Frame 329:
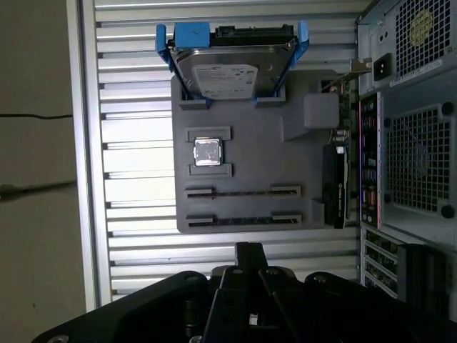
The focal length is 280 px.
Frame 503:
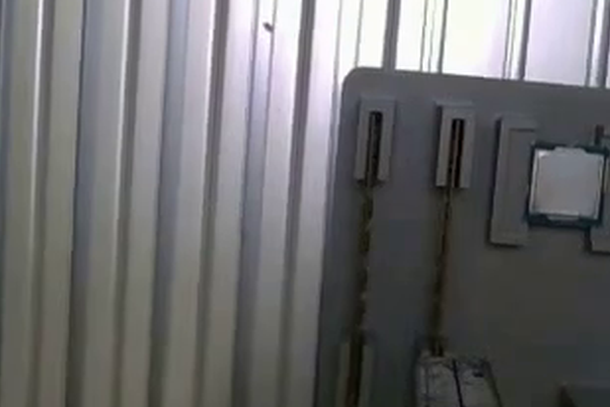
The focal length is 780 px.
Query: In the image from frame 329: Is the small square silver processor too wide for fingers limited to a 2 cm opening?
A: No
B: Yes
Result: B
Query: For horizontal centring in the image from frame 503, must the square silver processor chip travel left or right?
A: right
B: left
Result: B
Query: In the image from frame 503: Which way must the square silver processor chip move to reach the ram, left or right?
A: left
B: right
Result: A
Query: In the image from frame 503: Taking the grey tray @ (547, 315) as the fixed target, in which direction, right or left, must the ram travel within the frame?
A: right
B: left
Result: A
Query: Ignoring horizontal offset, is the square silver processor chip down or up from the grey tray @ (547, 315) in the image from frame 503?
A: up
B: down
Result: A
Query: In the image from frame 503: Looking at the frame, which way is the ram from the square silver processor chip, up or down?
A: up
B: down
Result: B
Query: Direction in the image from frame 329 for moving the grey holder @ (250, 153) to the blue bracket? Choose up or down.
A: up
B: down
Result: A
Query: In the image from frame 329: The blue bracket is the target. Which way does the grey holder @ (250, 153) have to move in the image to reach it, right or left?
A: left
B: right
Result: A
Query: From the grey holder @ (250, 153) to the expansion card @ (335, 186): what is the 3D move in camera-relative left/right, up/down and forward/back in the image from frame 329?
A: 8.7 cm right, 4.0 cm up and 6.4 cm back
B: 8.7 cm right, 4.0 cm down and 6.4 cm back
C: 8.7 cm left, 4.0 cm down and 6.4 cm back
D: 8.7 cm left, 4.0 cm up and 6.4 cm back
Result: B
